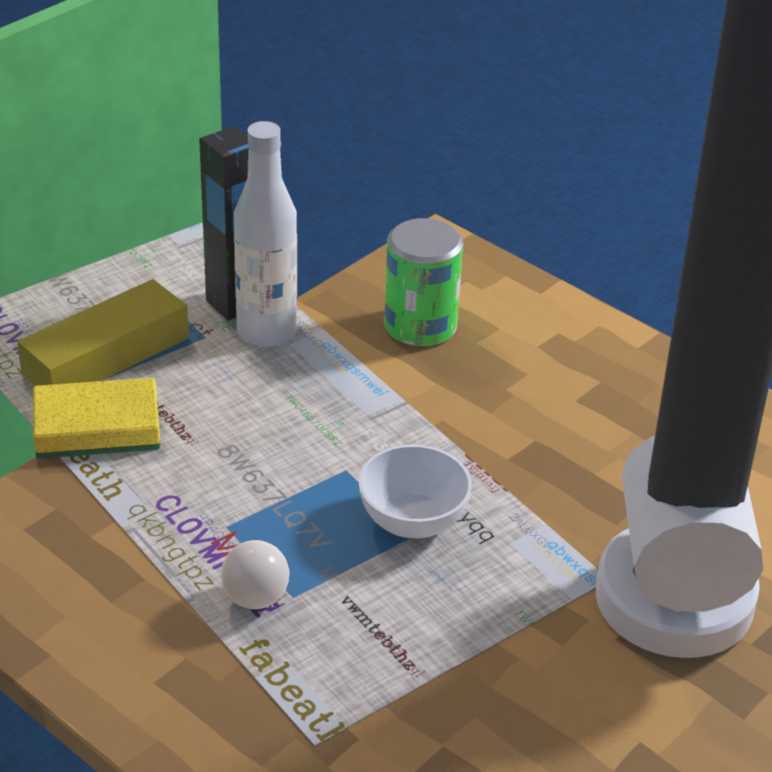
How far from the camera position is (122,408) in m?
1.603

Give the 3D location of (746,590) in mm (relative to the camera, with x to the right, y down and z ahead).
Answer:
(288, 163, 1387)

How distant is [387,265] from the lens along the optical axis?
5.582 feet

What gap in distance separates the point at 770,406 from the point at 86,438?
25.71 inches

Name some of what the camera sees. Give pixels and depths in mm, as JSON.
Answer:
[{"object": "box", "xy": [219, 212], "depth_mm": 1681}, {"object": "bowl", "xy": [414, 489], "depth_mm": 1562}]

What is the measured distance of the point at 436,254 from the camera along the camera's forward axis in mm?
1670

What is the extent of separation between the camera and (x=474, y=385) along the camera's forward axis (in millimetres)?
1692

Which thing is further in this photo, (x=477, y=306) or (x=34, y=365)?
(x=477, y=306)

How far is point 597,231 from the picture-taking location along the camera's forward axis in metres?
2.985

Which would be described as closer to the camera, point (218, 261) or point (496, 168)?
point (218, 261)

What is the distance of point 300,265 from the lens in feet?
9.441

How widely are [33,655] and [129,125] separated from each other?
31.31 inches

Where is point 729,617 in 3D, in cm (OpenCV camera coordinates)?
(28.0, 18.9, 141.6)

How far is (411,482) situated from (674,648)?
0.944 ft

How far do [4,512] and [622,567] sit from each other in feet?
1.780

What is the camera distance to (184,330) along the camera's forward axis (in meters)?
1.722

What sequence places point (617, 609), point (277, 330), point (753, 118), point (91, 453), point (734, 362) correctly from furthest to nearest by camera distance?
point (277, 330) > point (91, 453) > point (617, 609) > point (734, 362) > point (753, 118)

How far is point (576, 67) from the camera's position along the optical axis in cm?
342.5
